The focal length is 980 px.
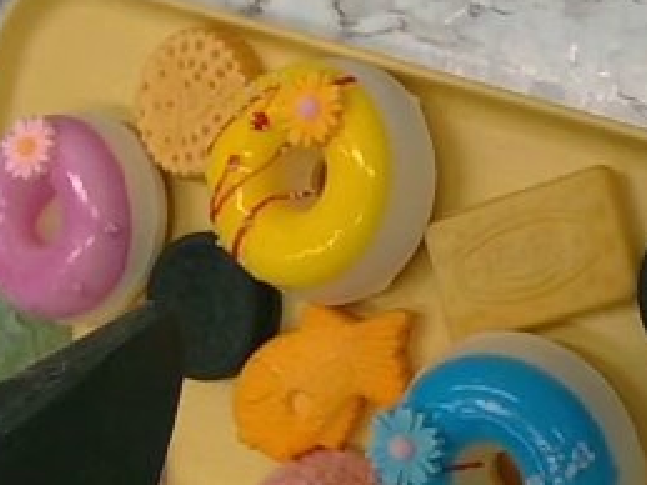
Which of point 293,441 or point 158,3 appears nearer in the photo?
point 293,441

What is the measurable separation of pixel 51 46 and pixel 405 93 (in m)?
0.160

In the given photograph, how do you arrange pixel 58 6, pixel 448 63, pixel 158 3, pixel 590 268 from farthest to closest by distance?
1. pixel 58 6
2. pixel 158 3
3. pixel 448 63
4. pixel 590 268

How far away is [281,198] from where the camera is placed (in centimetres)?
27.7

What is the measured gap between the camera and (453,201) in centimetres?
27.3

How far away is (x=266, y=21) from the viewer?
12.53 inches

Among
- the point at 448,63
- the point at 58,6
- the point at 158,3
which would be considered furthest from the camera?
the point at 58,6

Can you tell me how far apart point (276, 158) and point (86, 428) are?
16.2 centimetres

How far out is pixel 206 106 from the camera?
31.3 cm

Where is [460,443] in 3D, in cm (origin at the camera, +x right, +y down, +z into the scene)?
(3.4, 4.9, 23.8)

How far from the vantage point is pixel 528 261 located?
0.251 m

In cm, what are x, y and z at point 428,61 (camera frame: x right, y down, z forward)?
(3.1, -5.3, 28.3)

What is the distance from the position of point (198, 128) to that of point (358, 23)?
0.060 m

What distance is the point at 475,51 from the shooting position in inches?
10.79

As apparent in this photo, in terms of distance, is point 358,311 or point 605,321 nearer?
point 605,321

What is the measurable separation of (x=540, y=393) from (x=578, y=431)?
13mm

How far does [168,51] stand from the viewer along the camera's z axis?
1.058 ft

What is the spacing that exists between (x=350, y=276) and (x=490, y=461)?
0.201ft

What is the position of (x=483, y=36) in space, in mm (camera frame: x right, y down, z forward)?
(45, -58, 273)

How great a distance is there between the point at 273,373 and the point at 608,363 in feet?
0.315

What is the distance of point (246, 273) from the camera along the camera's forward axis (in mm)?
299

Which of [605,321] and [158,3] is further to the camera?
[158,3]

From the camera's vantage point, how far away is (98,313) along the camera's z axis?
1.079 ft
